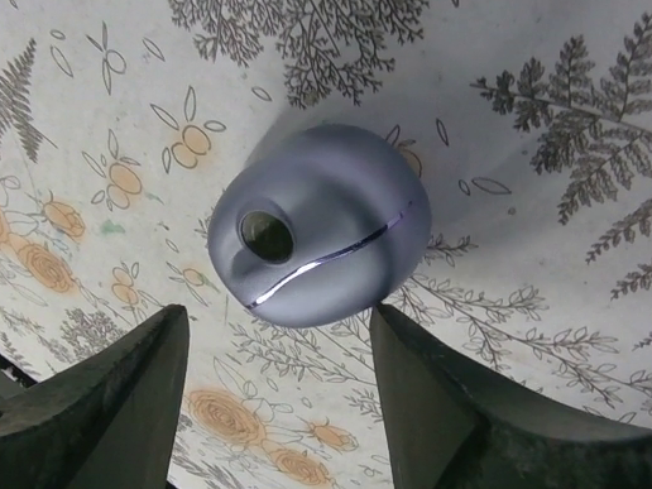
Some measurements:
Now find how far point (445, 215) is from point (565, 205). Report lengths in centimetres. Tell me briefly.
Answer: The vector from point (565, 205) to point (445, 215) has a length of 2.8 centimeters.
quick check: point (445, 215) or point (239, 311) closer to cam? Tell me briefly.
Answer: Of point (445, 215) and point (239, 311), the one in front from the camera's view is point (445, 215).
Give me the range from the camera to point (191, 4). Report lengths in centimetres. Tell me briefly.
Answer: Point (191, 4) is at a depth of 13.3 centimeters.
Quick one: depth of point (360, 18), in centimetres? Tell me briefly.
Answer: In camera coordinates, point (360, 18) has a depth of 12.2 centimeters.
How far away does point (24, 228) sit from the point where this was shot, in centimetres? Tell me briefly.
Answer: In this image, the depth of point (24, 228) is roughly 21.8 centimeters.
